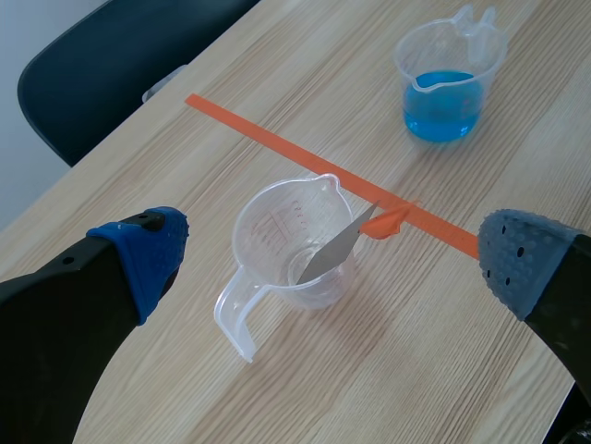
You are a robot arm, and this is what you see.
Q: Compute the depth of the surface at (30, 210) in camera coordinates. (Unit: metres)
A: 0.485
Q: Which is closer: the surface at (318, 145), the surface at (274, 190)?
A: surface at (274, 190)
Q: Depth estimate for the surface at (525, 201), please. (Unit: metres)
A: 0.327
Q: Between the surface at (318, 145) and the surface at (30, 210), what's the distance in metres?
A: 0.396
Q: Tell me the distance from the viewpoint to the surface at (79, 77). (Unit: metres)
A: 0.567
Q: Distance from camera to the surface at (362, 412): does it exceed 0.5 m?
A: No.
Q: What's the depth of the surface at (169, 50) in this frame in metres?
A: 0.636
Q: Find the distance between the surface at (525, 201) and the surface at (274, 190). (Unit: metres)
A: 0.228
